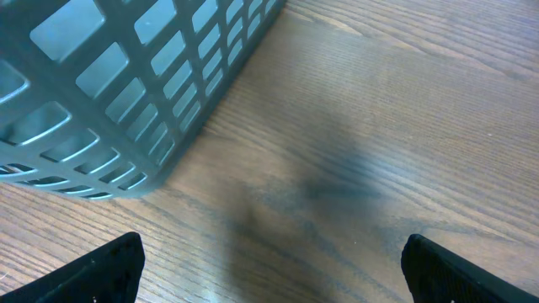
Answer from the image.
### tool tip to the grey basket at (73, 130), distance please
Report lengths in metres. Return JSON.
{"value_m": 0.093}

